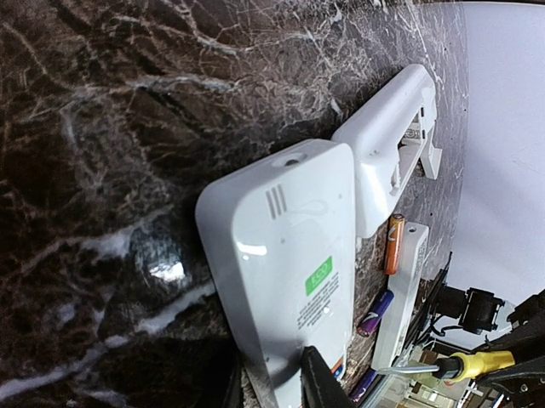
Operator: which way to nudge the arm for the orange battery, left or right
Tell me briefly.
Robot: Easy: right.
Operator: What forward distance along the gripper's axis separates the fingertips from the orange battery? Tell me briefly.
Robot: 9.6 cm or so.
